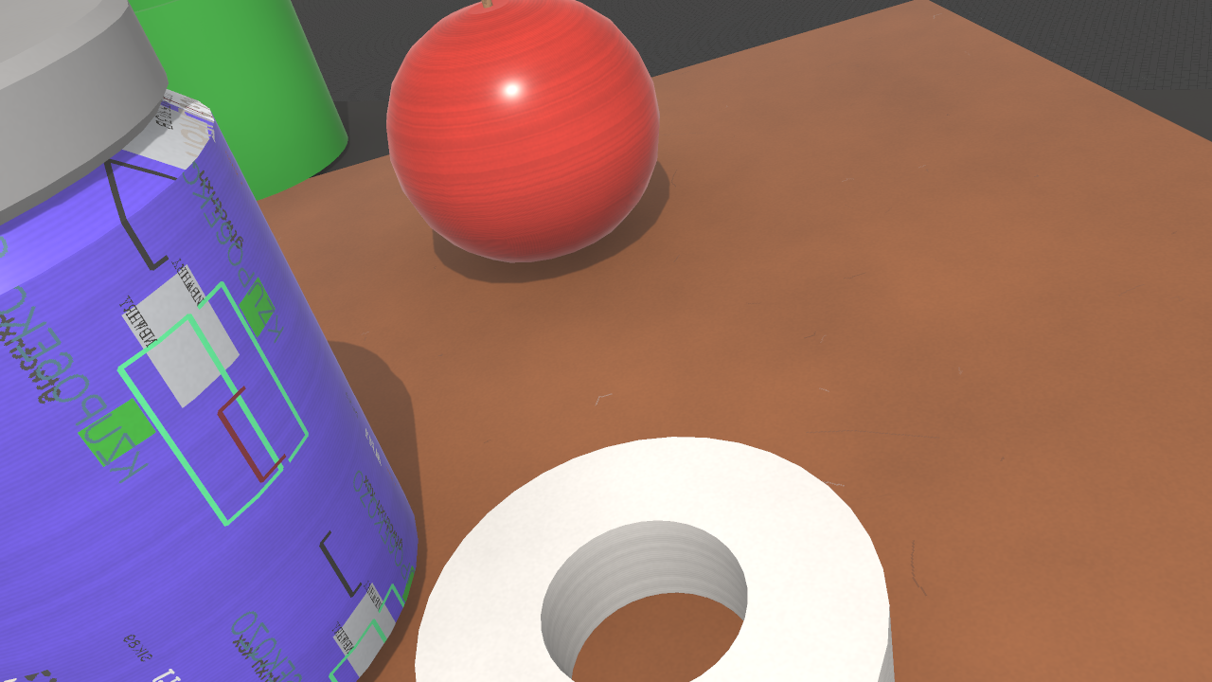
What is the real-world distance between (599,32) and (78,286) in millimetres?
158

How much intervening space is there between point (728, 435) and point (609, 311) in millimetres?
60

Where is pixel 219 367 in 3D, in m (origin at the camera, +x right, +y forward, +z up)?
(-0.053, 0.124, -0.004)

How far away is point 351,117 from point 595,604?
0.319 metres

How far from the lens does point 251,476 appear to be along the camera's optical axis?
0.130 meters

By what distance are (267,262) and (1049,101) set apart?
23.8 centimetres

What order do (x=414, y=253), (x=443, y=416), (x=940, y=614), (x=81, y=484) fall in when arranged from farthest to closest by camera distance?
(x=414, y=253) → (x=443, y=416) → (x=940, y=614) → (x=81, y=484)

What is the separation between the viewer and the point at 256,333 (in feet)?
0.429

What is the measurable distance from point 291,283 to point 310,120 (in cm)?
23.4

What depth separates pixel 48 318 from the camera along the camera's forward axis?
104mm

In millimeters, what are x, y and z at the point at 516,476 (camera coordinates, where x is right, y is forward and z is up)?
(-19, 195, -29)

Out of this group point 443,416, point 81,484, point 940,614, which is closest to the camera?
point 81,484

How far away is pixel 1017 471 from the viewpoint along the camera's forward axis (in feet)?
0.545

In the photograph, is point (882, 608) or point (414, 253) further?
point (414, 253)

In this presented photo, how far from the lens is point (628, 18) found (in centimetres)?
318.7

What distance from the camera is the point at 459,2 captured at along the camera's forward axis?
390.0 centimetres

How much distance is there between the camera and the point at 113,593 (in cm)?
12.0

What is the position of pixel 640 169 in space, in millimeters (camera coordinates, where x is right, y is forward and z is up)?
(9, 242, 46)

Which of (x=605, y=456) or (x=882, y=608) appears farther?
(x=605, y=456)

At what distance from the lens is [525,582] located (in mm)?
146

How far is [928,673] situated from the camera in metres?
0.139

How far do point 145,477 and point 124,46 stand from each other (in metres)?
0.056

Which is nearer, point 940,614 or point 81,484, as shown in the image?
point 81,484
